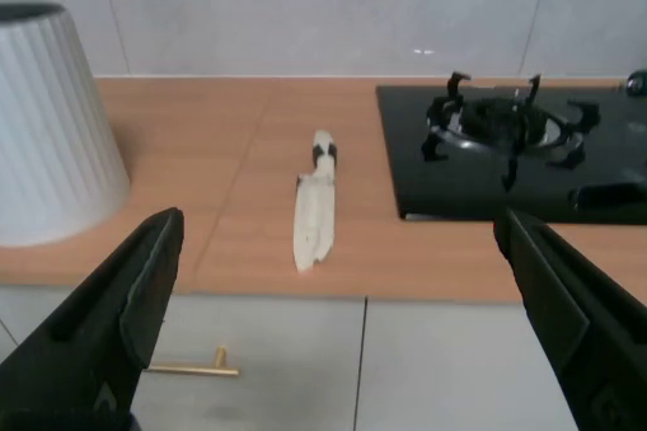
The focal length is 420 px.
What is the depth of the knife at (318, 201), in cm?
42.0
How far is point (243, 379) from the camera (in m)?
0.53
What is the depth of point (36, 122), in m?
0.37
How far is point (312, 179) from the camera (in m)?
0.44
